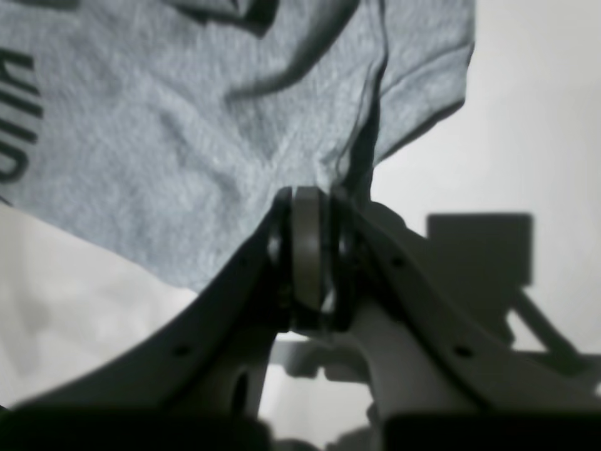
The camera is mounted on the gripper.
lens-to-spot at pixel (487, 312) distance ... 0.151 meters
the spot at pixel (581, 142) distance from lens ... 0.135 meters
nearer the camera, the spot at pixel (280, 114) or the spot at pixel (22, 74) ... The spot at pixel (280, 114)
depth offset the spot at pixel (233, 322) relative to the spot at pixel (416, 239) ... -0.087 meters
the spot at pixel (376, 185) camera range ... 0.154 meters
